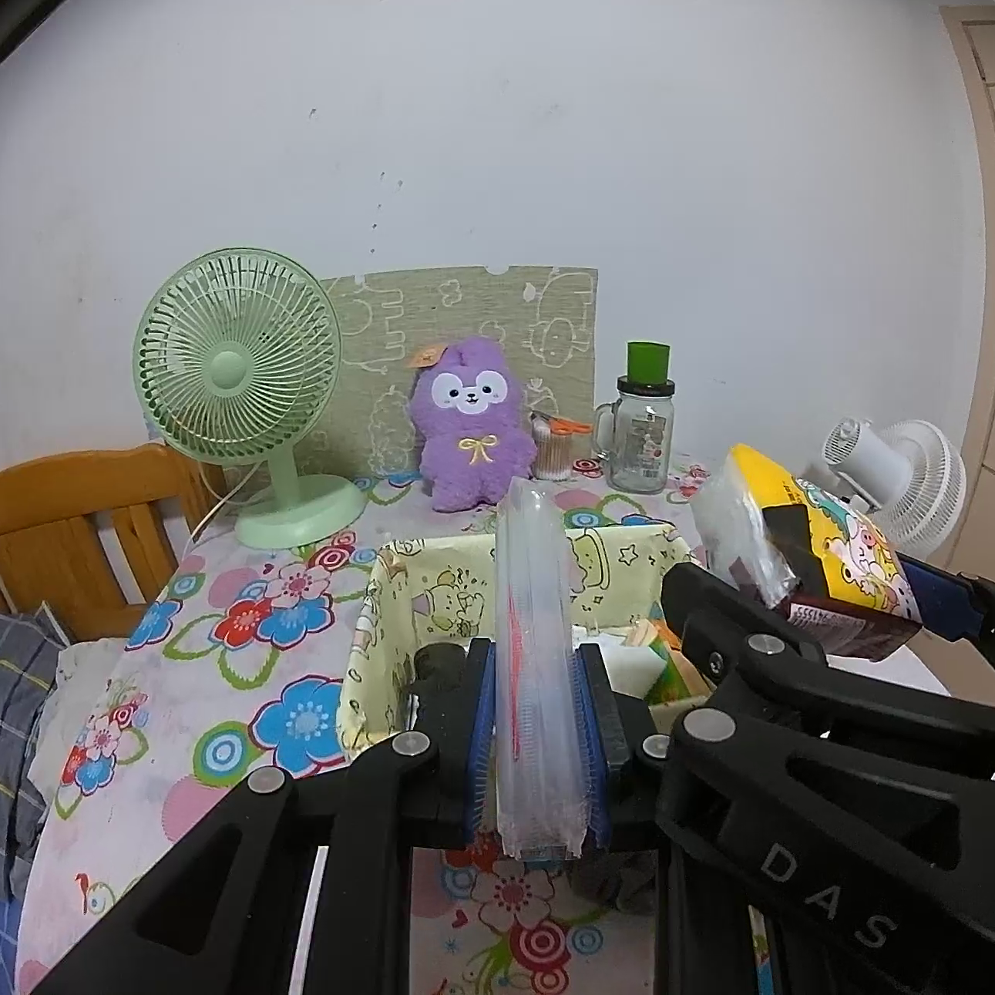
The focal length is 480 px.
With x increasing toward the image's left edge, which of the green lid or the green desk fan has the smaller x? the green lid
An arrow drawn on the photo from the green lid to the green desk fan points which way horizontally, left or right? left
